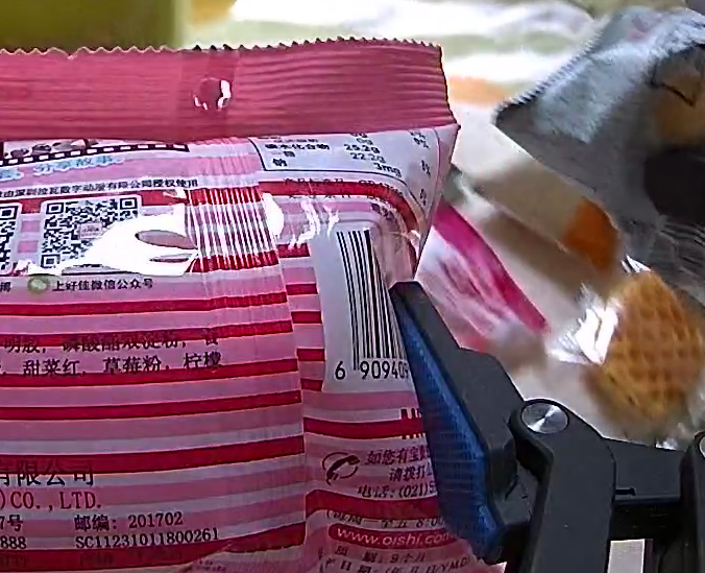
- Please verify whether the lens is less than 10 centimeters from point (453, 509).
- Yes.
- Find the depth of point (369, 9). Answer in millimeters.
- Point (369, 9) sits about 740 millimeters away.
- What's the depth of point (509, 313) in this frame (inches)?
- Looks like 14.6 inches.
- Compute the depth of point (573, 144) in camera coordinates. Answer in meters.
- It's about 0.155 meters away.
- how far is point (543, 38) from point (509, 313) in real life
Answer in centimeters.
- Around 52.9 centimeters, point to point.
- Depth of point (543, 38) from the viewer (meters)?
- It's 0.760 meters away.
